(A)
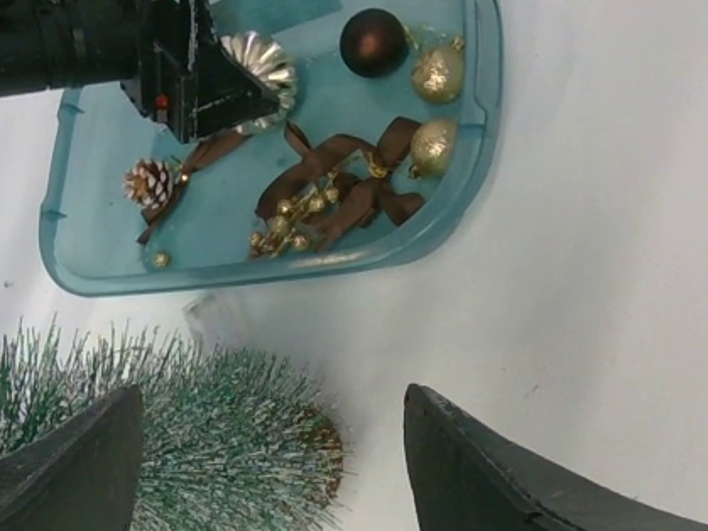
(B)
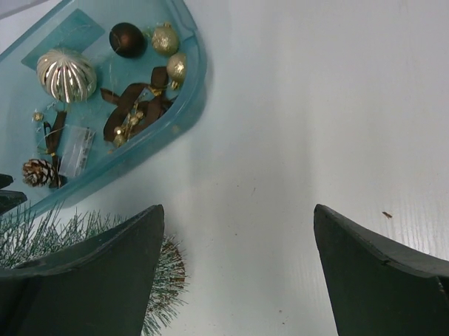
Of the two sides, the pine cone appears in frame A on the left.
